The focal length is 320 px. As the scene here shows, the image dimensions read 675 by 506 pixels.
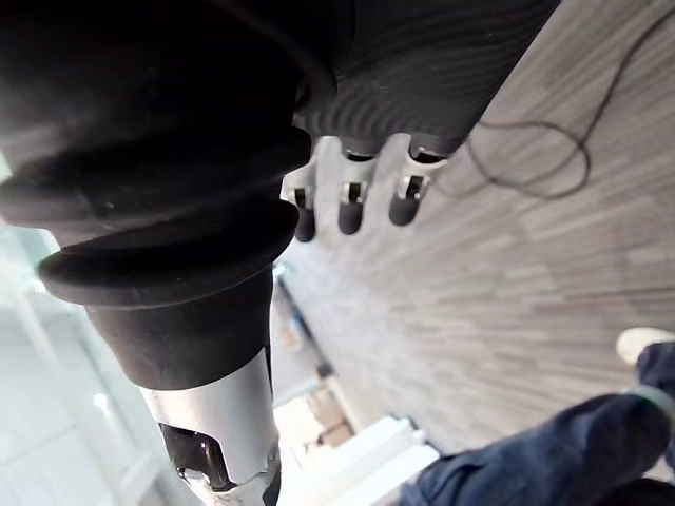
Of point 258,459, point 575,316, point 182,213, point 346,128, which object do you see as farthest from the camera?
point 575,316

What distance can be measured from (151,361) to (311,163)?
0.379ft

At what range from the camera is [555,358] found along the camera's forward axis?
1.07m

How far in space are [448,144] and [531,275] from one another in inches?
40.80

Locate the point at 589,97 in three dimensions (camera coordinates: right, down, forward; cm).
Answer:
(50.2, -32.6, 61.6)

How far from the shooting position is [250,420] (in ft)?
0.24

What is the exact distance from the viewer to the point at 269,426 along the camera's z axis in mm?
80

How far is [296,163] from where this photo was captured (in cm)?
6.4

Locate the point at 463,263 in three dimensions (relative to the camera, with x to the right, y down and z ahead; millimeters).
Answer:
(522, -10, 1250)

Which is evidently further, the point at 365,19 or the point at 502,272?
the point at 502,272

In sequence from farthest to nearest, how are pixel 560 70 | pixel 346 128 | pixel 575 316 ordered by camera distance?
pixel 575 316 > pixel 560 70 > pixel 346 128

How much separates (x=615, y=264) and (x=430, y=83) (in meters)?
0.91

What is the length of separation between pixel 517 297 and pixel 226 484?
1.21 metres

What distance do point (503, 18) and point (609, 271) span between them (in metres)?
0.94

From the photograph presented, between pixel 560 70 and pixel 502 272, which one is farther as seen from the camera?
pixel 502 272

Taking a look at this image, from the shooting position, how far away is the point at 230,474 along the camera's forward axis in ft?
0.24

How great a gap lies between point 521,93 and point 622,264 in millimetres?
448

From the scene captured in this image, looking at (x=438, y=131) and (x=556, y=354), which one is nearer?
(x=438, y=131)

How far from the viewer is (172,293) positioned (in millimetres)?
53

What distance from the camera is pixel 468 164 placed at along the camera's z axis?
3.196 feet

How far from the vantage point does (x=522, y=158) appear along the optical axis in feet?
2.65

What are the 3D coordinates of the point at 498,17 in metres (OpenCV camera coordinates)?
(0.034, -0.051, 0.065)

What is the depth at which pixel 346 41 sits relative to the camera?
0.06 meters
